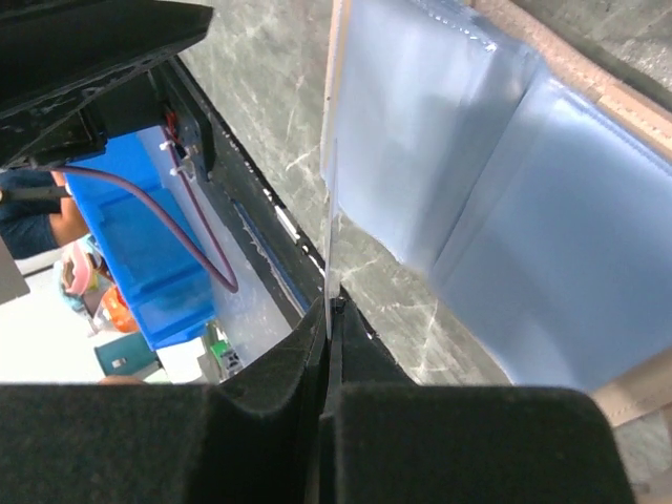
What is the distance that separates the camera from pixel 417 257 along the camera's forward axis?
176 mm

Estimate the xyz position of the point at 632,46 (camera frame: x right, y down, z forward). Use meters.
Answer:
(0.061, -0.042, 0.091)

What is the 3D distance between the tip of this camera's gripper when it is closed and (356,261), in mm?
94

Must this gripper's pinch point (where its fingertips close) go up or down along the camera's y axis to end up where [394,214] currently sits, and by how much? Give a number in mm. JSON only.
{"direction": "up", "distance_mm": 32}

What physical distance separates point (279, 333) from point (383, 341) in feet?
0.66

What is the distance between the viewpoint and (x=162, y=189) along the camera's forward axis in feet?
2.13

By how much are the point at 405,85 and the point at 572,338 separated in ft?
0.29

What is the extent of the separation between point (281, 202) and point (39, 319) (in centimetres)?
327.7

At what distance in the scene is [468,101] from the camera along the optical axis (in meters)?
0.12

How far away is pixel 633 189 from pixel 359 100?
0.10 meters

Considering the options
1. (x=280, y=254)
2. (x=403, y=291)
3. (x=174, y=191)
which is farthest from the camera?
(x=174, y=191)

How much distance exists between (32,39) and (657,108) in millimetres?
156

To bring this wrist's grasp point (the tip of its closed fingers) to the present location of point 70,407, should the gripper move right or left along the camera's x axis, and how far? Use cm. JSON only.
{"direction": "left", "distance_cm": 1.9}

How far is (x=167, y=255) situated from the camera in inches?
23.61

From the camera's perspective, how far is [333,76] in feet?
0.57

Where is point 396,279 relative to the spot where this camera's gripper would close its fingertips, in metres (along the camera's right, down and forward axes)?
(0.029, -0.005, 0.065)

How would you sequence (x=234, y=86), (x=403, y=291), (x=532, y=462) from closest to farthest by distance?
(x=532, y=462) < (x=403, y=291) < (x=234, y=86)

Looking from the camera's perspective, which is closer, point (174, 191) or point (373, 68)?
point (373, 68)

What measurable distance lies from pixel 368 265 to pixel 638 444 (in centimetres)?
13.6

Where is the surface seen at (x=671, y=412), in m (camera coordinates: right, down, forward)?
(0.086, 0.041, 0.112)

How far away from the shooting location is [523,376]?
150mm

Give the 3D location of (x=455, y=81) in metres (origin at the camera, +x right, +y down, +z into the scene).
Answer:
(0.033, -0.047, 0.123)

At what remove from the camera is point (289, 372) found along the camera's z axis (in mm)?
86

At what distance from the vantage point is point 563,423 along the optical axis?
0.03 meters

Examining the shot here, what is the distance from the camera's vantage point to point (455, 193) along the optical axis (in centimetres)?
14.3

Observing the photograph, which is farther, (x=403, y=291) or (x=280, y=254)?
(x=280, y=254)

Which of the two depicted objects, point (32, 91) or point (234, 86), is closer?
point (32, 91)
